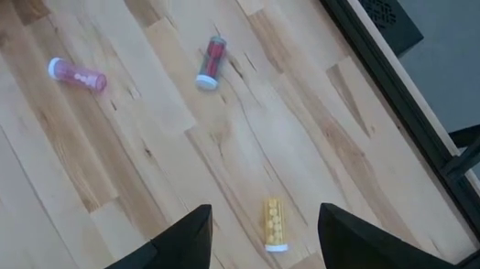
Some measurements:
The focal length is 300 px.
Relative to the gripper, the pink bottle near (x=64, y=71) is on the left.
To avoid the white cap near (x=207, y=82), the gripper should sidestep right.
